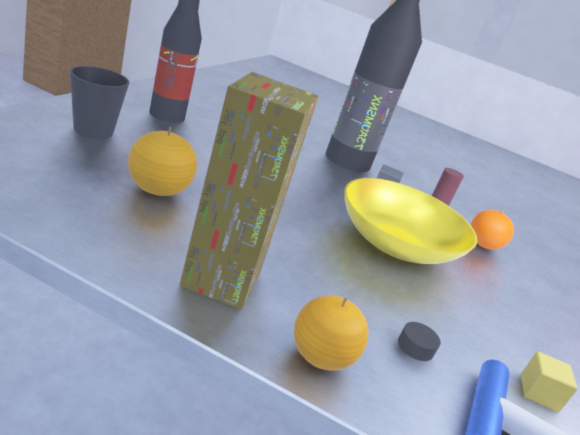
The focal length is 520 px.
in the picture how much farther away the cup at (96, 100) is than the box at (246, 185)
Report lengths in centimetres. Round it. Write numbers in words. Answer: twenty-four centimetres
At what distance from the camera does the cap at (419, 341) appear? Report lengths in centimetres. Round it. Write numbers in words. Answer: fifty-one centimetres
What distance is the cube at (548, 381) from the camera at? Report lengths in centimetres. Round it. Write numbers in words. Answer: fifty centimetres
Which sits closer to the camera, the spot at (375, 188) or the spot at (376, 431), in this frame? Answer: the spot at (376, 431)
